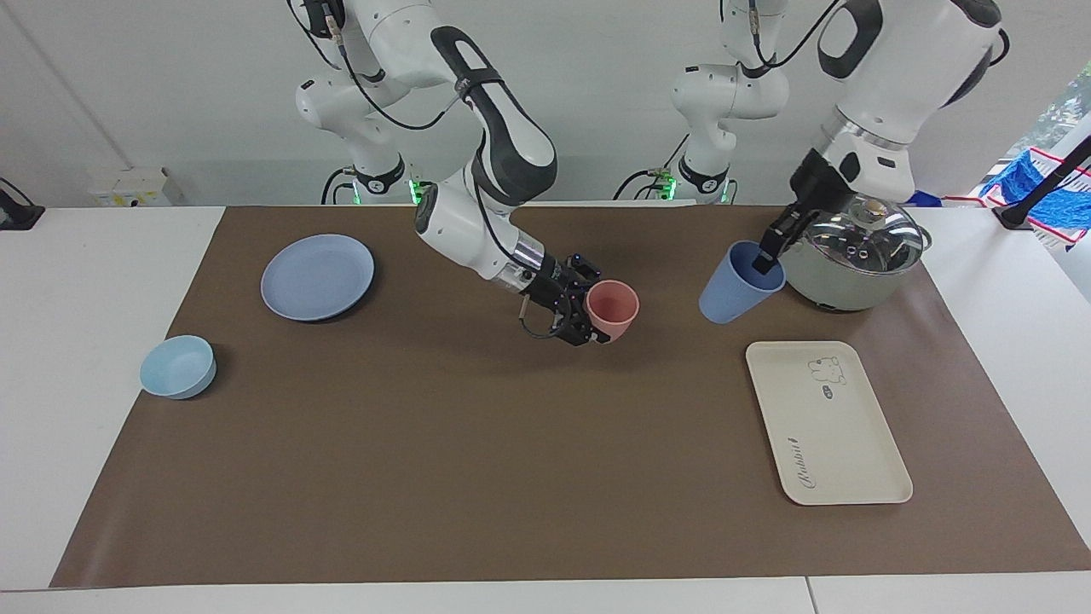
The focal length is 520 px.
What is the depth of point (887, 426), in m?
0.927
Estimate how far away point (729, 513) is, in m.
0.846
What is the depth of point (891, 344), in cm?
104.6
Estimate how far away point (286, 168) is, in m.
1.863
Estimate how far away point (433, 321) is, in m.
1.052
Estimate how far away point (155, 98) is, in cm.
164.5
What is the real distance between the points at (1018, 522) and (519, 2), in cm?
159.2
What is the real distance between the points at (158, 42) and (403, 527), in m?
1.567
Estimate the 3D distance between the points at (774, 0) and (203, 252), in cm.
125.7
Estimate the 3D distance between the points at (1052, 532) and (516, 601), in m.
0.865
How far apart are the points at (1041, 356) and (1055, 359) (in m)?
0.029
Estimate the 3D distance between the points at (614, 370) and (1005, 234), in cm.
103.6
